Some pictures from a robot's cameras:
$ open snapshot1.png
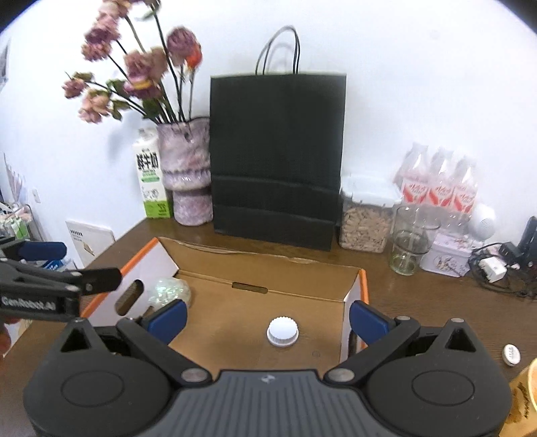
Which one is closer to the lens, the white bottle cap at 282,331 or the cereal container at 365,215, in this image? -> The white bottle cap
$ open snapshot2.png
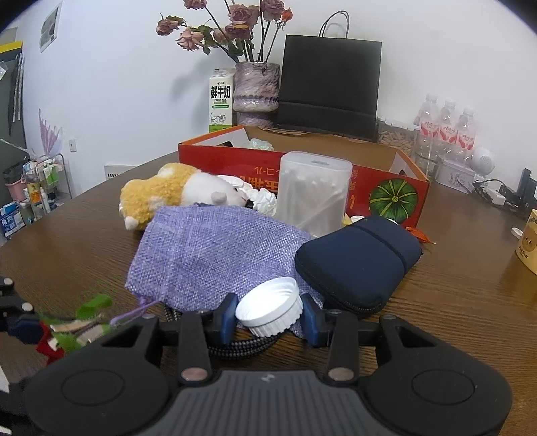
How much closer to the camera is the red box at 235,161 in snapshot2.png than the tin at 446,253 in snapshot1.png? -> 9.2 cm
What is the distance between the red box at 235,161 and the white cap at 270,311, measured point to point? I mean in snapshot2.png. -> Around 22.9 cm
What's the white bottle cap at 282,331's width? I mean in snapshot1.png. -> Around 4.2 cm
